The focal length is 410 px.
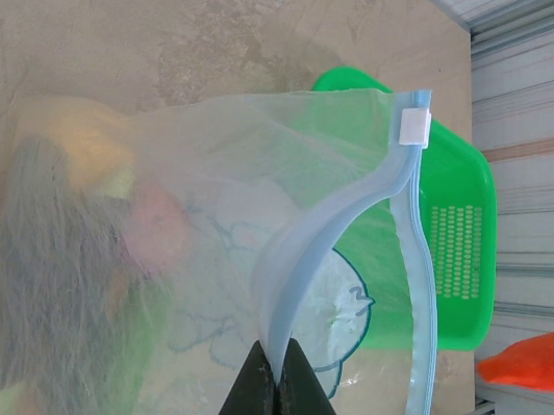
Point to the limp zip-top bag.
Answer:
(199,273)

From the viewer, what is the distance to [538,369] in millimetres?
156

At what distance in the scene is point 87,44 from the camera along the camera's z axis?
0.333 metres

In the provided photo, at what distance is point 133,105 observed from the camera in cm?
35.4

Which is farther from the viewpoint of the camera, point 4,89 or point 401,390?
point 401,390

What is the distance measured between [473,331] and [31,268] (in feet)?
1.678

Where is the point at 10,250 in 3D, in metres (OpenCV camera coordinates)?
(-0.190, 0.030, 0.283)

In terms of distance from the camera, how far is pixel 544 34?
76.6cm

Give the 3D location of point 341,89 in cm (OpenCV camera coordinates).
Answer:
(6.1, -11.2, 39.1)

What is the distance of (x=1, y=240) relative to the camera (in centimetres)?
28.1

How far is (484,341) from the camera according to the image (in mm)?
780

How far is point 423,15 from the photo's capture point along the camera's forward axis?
69.1 centimetres

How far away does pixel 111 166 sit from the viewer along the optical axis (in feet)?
1.079

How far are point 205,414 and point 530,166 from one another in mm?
717

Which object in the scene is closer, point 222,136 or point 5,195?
point 5,195

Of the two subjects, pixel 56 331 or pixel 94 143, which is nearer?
pixel 56 331

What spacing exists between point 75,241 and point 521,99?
0.817 m

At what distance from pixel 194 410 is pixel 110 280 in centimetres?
13.9
